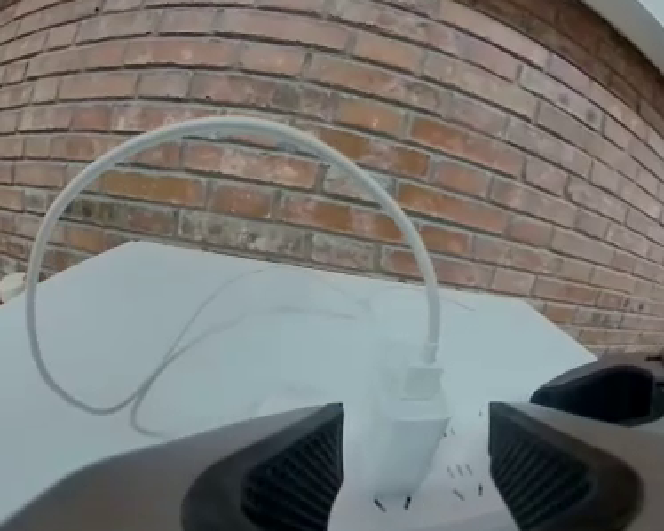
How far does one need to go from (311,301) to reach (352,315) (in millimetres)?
63

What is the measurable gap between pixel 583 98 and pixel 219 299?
76.8 centimetres

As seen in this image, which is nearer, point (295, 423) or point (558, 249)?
point (295, 423)

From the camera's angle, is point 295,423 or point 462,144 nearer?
point 295,423

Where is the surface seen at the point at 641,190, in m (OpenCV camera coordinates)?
(0.777, -0.215, 0.381)

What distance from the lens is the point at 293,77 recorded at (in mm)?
408

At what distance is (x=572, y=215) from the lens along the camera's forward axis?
16.80 inches

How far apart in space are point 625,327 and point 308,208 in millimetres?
991

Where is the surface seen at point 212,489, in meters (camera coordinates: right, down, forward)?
(-0.030, 0.048, 0.050)

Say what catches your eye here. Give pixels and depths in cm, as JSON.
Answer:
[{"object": "wall", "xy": [386, 86], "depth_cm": 39.9}]

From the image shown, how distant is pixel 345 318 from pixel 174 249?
0.352 meters

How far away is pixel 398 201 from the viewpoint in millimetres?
453

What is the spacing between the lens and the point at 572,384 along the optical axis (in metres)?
0.136

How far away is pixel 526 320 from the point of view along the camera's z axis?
39.4 cm

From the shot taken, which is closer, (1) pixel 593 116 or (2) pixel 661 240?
(1) pixel 593 116

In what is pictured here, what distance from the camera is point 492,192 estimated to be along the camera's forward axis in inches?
17.04

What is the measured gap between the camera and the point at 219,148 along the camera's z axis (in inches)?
17.78

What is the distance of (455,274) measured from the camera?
0.486m
